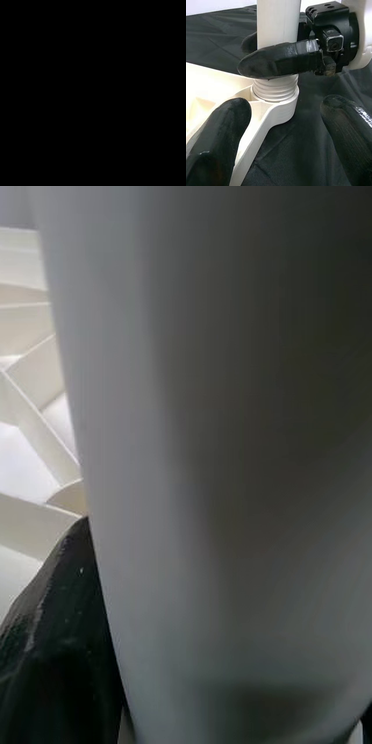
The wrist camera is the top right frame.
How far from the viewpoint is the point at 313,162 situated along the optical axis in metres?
0.141

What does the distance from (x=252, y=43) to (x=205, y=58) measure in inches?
5.98

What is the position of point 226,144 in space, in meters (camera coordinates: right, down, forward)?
(-0.021, 0.021, 0.062)

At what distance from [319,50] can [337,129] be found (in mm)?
60

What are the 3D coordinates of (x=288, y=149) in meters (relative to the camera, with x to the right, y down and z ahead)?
(0.009, 0.054, 0.153)

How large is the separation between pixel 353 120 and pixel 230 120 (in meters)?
0.054

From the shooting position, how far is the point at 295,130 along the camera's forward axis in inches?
6.72

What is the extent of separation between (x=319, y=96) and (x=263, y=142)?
101mm

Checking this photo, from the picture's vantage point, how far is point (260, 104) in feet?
0.499

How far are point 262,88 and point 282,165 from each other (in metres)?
0.073

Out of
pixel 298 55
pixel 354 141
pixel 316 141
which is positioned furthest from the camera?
pixel 316 141

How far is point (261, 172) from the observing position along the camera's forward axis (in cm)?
13.4

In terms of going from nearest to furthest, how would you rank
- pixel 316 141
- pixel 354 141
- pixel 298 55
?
pixel 354 141 < pixel 298 55 < pixel 316 141

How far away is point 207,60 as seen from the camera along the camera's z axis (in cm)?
26.8

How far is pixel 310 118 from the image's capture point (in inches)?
7.26

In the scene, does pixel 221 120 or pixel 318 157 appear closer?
pixel 221 120

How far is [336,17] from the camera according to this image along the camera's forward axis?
4.39 inches

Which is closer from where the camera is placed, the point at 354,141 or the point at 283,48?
the point at 354,141

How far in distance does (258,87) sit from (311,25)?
7.2 centimetres

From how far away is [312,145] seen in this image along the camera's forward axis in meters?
0.155

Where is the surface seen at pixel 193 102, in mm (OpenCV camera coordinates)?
(-98, 11, 176)

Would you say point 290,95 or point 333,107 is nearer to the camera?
point 333,107

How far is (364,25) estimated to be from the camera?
0.117m
